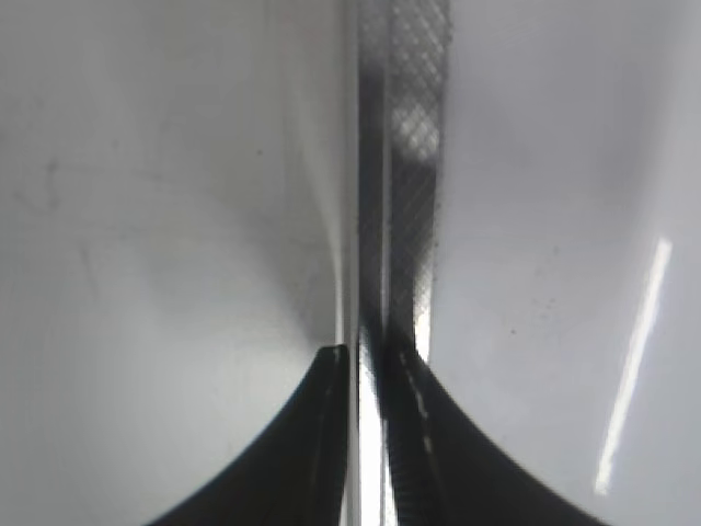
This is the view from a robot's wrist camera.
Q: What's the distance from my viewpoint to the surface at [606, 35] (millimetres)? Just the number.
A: 105
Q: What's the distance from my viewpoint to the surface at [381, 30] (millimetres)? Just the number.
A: 96
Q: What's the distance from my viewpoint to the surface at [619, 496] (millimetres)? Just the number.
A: 157
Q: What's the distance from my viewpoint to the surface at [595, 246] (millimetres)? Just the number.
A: 121
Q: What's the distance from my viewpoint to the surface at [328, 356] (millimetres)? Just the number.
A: 112
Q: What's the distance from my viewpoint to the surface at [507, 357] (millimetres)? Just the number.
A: 128
